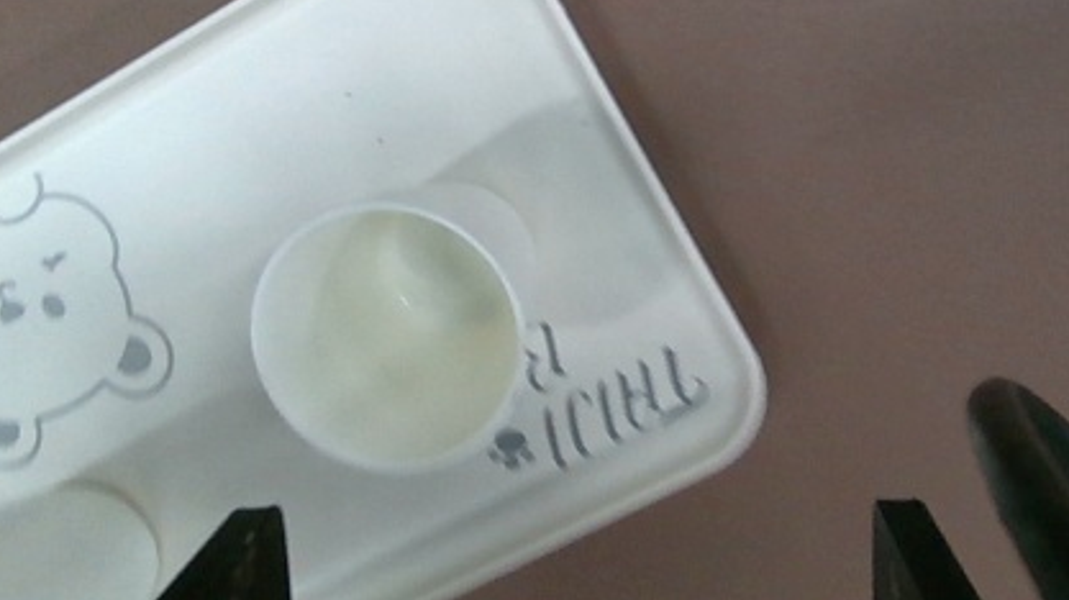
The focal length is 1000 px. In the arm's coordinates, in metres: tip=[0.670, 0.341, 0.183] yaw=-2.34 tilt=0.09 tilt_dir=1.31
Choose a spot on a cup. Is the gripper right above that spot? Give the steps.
Cup: pixel (390, 303)
Going straight down, the gripper lands at: (651, 241)
Offset right in the picture ≈ -0.092 m
Offset up in the picture ≈ -0.023 m
Picture right, in the arm's axes = (cos(yaw), sin(yaw)) = (cos(-2.34), sin(-2.34)) = (-0.696, -0.718)
Picture up, in the arm's axes = (-sin(yaw), cos(yaw)) = (0.718, -0.696)
Move = offset right * picture right + offset up * picture up = -0.092 * (-0.696, -0.718) + (-0.023) * (0.718, -0.696) = (0.048, 0.082) m
Goal = tip + move = (0.670, 0.341) + (0.048, 0.082) = (0.718, 0.423) m
Distance to move = sqrt(0.048^2 + 0.082^2) = 0.095 m
Lined up (within 0.02 m)? 0.095 >= 0.02, so no
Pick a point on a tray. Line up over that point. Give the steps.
Tray: pixel (32, 329)
Going straight down, the gripper lands at: (651, 241)
Offset right in the picture ≈ -0.231 m
Offset up in the picture ≈ -0.036 m
Picture right, in the arm's axes = (cos(yaw), sin(yaw)) = (cos(-2.34), sin(-2.34)) = (-0.696, -0.718)
Picture up, in the arm's axes = (-sin(yaw), cos(yaw)) = (0.718, -0.696)
Move = offset right * picture right + offset up * picture up = -0.231 * (-0.696, -0.718) + (-0.036) * (0.718, -0.696) = (0.135, 0.191) m
Goal = tip + move = (0.670, 0.341) + (0.135, 0.191) = (0.805, 0.532) m
Distance to move = sqrt(0.135^2 + 0.191^2) = 0.234 m
Lined up already (within 0.02 m)? 0.234 >= 0.02, so no
